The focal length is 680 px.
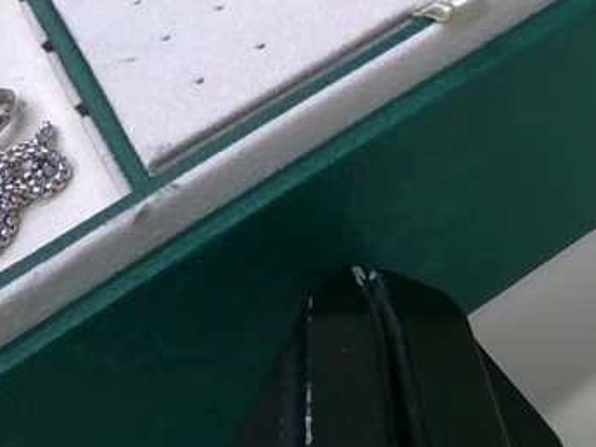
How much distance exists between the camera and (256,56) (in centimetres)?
9.2

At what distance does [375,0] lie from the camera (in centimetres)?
9.1

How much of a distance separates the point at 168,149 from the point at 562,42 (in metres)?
0.054

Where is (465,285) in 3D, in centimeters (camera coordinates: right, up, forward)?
(3.0, -1.1, 12.0)

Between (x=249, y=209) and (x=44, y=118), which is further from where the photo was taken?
(x=44, y=118)

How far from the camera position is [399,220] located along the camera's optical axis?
95mm

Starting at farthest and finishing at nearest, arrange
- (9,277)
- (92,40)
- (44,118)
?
(44,118), (92,40), (9,277)

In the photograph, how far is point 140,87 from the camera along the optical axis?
0.316ft

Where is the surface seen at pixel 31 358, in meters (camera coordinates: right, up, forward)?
(-0.030, -0.015, 0.078)

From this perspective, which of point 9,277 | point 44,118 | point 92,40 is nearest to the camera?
point 9,277

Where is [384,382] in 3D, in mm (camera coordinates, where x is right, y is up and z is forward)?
(9, -16, 70)

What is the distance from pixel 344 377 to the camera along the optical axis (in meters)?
0.070

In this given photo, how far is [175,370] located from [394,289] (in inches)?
1.23

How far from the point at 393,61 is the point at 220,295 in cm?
3.6

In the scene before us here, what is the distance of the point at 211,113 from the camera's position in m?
0.087

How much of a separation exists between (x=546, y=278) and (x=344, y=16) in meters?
0.069

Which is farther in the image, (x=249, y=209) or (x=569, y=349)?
(x=569, y=349)

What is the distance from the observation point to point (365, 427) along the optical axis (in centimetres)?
6.3

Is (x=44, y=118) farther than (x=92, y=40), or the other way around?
(x=44, y=118)

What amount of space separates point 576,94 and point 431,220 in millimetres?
28

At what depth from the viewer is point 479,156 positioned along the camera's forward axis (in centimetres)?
9.6

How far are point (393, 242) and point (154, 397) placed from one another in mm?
40

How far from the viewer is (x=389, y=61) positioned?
8.2 cm
